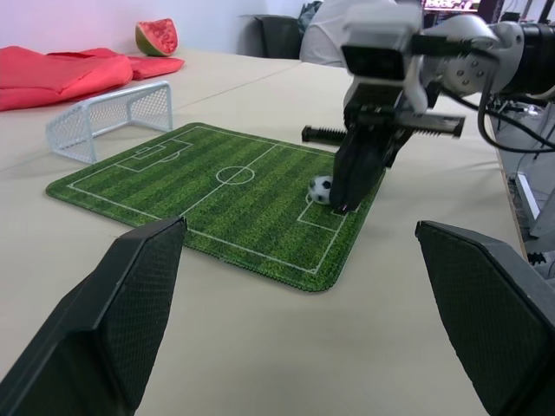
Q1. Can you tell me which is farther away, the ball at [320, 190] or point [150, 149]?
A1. point [150, 149]

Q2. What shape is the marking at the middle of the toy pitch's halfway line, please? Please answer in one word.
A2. Circle

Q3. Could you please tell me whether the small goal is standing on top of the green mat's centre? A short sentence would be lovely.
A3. No, the goal is not at the centre of the mat.

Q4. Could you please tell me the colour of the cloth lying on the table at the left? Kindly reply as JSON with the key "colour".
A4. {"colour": "red"}

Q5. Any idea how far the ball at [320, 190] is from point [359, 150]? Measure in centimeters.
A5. about 4.2 cm

